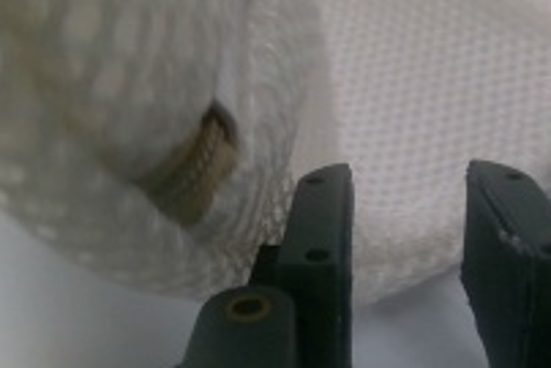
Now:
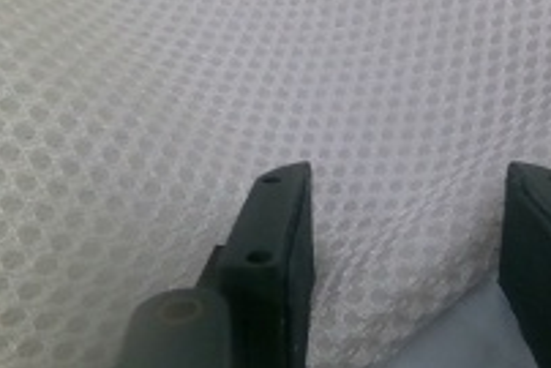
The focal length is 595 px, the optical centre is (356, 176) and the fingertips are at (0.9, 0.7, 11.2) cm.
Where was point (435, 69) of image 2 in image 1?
[414, 116]
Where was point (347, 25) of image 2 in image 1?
[346, 86]
